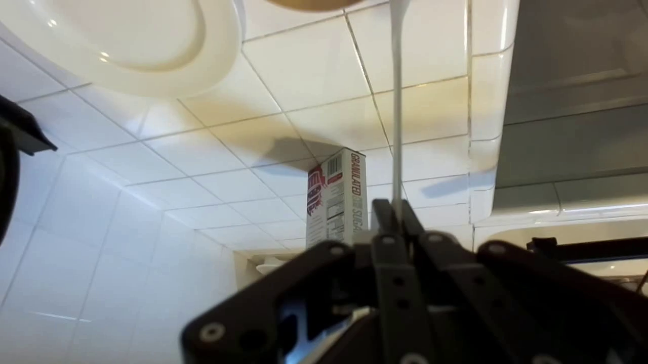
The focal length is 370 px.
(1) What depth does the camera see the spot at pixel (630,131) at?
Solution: 724 mm
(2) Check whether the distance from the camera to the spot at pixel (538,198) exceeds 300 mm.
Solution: yes
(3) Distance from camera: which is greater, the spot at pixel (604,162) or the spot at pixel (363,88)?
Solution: the spot at pixel (604,162)
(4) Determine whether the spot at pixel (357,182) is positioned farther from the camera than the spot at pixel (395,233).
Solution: yes
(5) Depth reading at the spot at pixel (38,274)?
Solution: 514 mm
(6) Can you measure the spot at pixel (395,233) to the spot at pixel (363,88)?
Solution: 311 mm
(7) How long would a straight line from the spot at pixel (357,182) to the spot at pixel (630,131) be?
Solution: 599 mm
